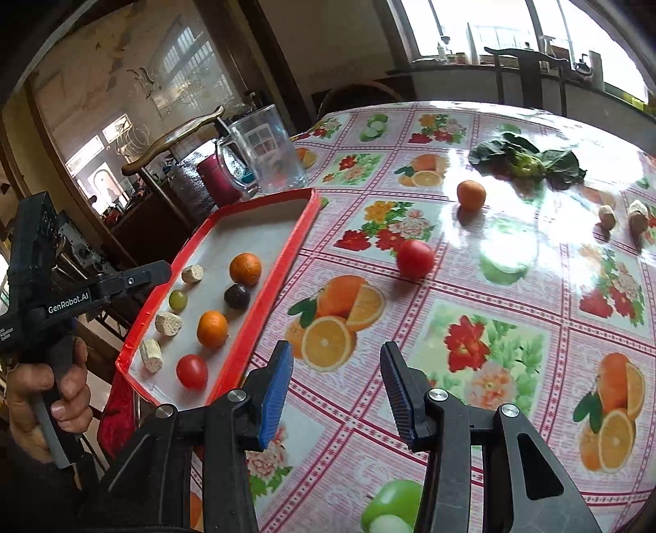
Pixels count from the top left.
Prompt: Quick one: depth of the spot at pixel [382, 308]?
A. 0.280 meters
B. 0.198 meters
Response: B

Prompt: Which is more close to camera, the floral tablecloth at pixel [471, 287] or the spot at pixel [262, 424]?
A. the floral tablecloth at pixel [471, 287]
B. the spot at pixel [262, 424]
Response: B

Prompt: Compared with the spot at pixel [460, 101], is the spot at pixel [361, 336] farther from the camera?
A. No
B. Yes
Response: A

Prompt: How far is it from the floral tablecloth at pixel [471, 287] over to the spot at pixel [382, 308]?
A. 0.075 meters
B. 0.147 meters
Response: A

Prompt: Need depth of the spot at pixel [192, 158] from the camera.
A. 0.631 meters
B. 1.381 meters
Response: A

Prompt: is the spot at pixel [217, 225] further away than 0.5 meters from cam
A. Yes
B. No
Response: B

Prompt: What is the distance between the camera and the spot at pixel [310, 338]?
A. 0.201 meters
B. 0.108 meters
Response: A

